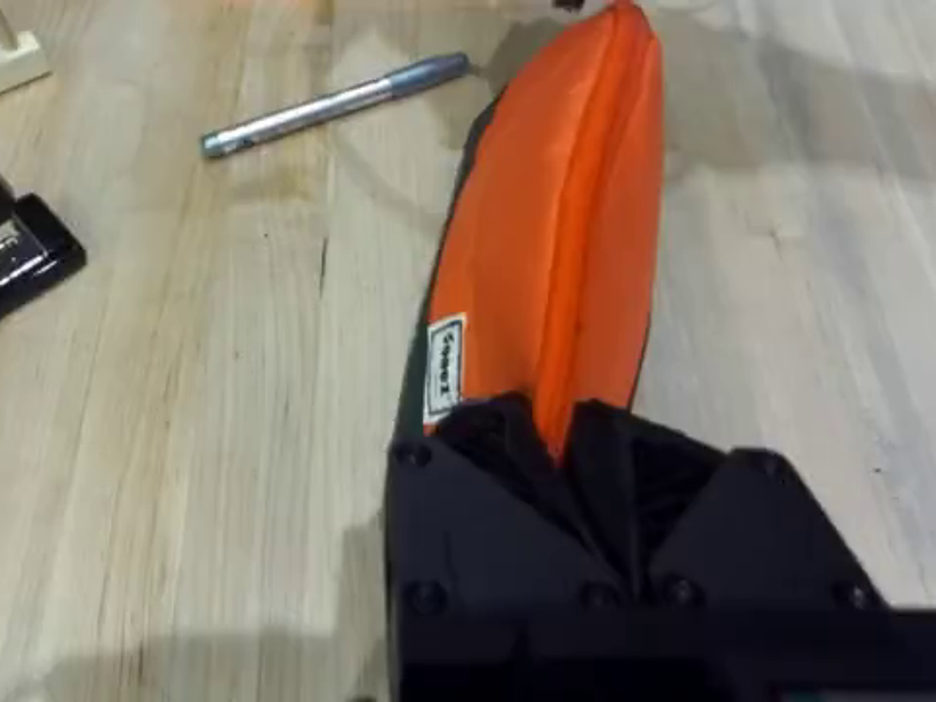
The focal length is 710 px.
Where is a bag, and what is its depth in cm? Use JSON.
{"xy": [562, 256], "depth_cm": 21.7}
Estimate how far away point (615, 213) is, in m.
0.233
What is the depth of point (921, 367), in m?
0.305
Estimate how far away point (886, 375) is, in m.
0.303
